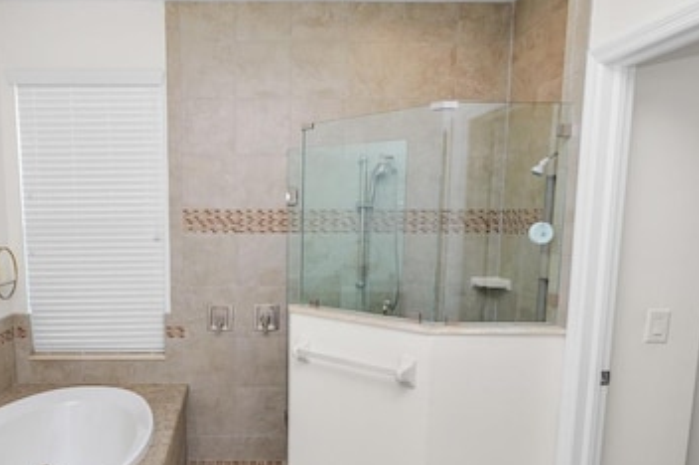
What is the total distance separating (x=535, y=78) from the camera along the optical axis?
2.91 metres

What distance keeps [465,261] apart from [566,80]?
0.72 meters

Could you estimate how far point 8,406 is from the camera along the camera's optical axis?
2.20 meters

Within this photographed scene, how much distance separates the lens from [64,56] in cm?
263

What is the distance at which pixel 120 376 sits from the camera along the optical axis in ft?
8.89

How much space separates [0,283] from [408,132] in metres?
2.16

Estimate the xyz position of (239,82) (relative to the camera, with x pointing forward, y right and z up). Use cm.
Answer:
(283, -63, 81)

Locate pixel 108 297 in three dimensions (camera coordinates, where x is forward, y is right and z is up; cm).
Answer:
(273, -142, -38)

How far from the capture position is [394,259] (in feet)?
7.28

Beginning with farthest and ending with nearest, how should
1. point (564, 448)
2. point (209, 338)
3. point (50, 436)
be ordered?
1. point (209, 338)
2. point (50, 436)
3. point (564, 448)

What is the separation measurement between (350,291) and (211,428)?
1.35m

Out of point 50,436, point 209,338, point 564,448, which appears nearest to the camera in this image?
point 564,448

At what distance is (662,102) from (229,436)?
8.24ft

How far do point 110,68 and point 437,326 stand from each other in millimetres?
2185

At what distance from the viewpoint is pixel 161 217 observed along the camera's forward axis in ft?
9.09

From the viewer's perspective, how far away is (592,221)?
6.27 ft

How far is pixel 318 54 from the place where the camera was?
2917 mm

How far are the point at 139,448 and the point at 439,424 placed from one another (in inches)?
48.8

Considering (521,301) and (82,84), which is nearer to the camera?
(521,301)

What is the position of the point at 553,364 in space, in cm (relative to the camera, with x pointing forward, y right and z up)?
(200, 71, -50)

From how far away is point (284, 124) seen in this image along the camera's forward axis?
2.89 metres

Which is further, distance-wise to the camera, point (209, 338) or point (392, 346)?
point (209, 338)

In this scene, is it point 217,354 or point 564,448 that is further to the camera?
point 217,354
